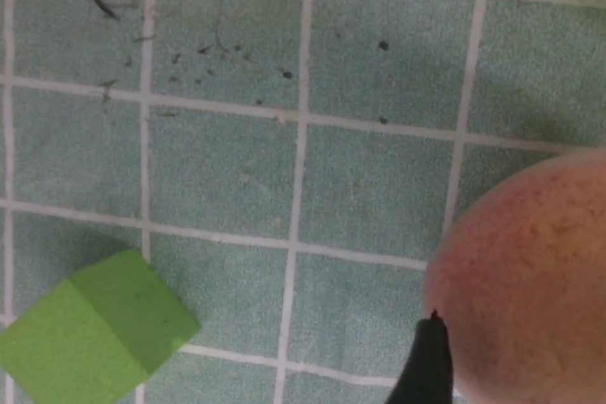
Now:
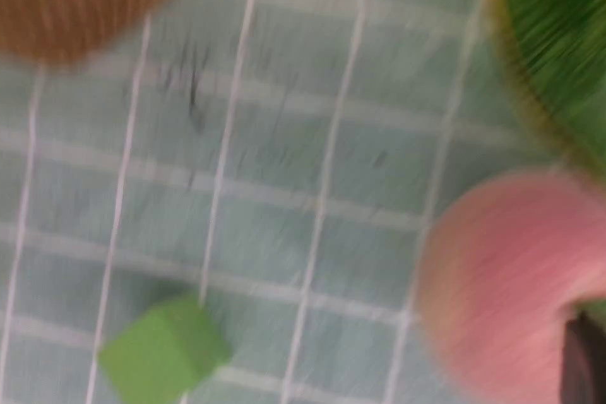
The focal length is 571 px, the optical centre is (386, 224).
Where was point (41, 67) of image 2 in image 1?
out of view
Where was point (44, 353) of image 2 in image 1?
out of view
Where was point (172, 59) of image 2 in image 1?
out of view
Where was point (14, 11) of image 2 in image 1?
out of view
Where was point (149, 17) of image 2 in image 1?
out of view
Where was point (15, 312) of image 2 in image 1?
out of view
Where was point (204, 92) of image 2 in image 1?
out of view
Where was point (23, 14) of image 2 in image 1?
out of view
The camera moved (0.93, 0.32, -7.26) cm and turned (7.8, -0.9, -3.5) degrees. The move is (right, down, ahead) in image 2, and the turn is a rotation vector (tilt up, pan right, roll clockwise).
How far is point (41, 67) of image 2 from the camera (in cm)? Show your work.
Match in image 1: out of view, so can't triangulate
Depth by eye: about 25.7 cm
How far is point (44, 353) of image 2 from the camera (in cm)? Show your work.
Match in image 1: out of view, so can't triangulate
Depth by eye: about 27.2 cm
